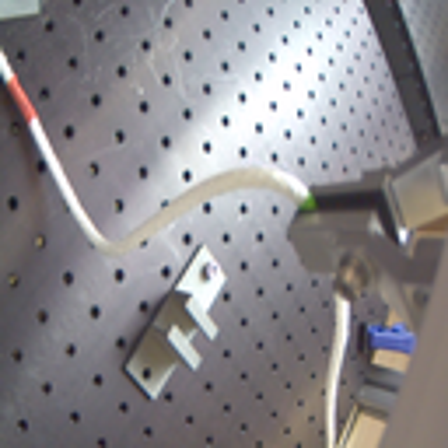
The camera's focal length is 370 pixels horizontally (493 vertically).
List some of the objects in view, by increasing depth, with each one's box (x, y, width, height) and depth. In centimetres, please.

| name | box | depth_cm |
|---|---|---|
| silver metal bracket | [126, 245, 102, 154] | 24.2 |
| blue plastic clip | [368, 322, 48, 32] | 39.2 |

